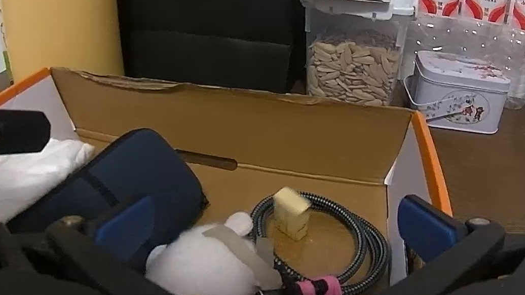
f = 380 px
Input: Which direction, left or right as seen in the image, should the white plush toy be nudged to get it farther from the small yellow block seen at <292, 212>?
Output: left
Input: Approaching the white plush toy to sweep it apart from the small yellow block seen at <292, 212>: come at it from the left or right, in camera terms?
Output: right
